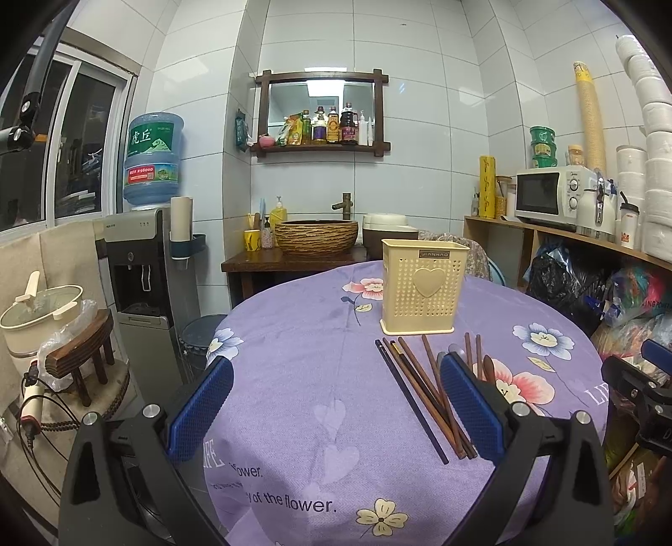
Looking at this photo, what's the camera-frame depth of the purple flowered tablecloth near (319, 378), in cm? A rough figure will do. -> 31 cm.
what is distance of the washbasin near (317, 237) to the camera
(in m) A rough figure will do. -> 1.01 m.
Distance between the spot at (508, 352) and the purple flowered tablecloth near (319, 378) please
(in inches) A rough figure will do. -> 12 in.
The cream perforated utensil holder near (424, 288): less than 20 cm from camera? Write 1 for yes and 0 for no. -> 0
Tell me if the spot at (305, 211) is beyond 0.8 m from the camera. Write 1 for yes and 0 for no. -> 1
